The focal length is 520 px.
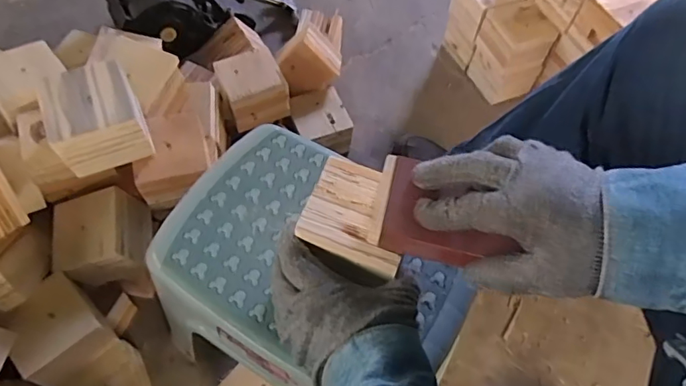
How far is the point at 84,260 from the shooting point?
653 mm

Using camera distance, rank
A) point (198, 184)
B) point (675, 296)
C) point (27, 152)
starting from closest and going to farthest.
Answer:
1. point (675, 296)
2. point (198, 184)
3. point (27, 152)

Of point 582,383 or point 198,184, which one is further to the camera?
point 582,383

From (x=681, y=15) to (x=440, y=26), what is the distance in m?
0.72

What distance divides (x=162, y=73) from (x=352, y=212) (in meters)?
0.42

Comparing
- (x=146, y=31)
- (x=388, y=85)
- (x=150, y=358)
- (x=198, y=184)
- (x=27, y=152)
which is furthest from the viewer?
(x=388, y=85)

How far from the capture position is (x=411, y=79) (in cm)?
105.4

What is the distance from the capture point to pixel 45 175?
0.66m

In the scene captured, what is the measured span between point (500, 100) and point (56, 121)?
787mm

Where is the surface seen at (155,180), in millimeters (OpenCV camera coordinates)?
(-230, -15, 640)

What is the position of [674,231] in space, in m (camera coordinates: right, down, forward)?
(0.205, 0.024, 0.322)

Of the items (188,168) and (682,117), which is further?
(188,168)

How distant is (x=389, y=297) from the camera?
425mm

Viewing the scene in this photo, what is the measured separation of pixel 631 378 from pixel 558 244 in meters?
0.57

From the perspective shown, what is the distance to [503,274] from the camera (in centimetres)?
37.7

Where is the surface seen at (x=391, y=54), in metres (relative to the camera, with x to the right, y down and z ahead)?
(0.100, -0.289, 1.084)

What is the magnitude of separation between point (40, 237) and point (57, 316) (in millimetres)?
109

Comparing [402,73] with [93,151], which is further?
[402,73]

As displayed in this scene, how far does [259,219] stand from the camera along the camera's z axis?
21.29 inches

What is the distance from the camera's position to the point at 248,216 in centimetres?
54.2

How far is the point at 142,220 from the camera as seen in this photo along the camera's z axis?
2.356ft

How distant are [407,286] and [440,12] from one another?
899 millimetres

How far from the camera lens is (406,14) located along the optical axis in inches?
45.19
